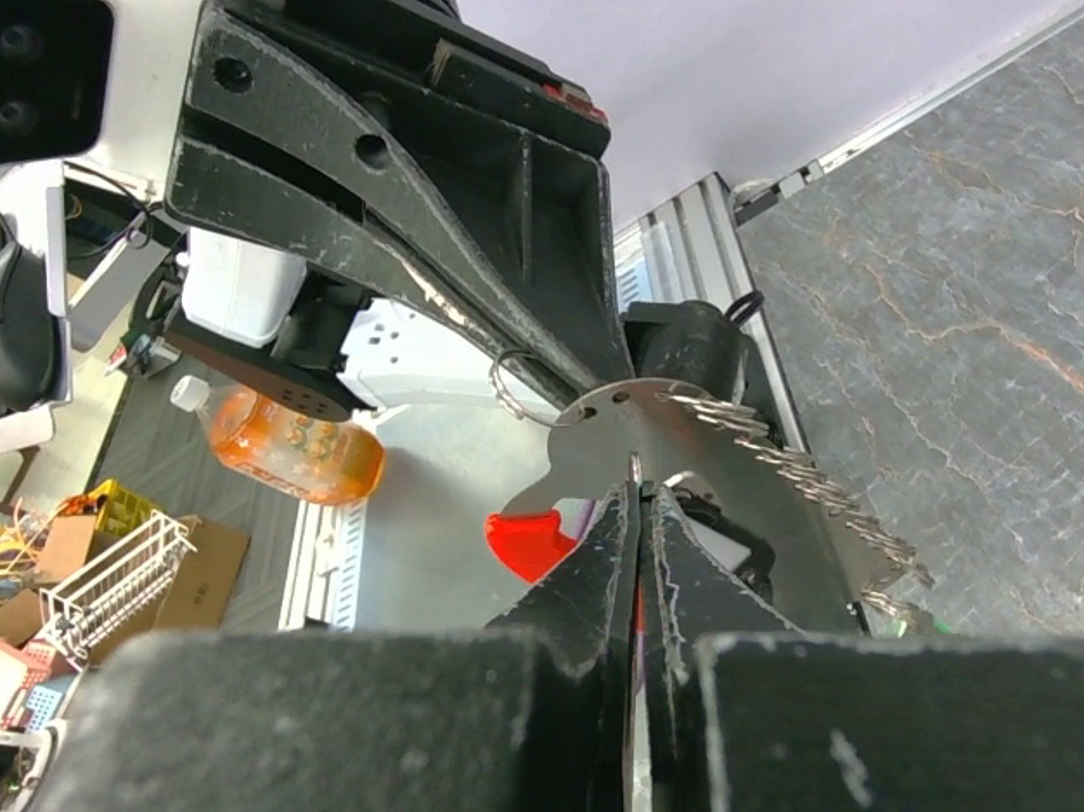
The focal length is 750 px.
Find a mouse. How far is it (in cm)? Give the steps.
Position in the image: (7, 335)
Endpoints: (10, 243), (10, 407)
Size in pixels = 407 - 243 = 164 px
Actual size ~ 9.9 cm
Depth = focal length * actual size / size in pixels = 750 * 9.9 / 164 = 45.3 cm
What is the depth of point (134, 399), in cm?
386.7
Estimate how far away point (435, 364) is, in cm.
47.3
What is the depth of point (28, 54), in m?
0.161
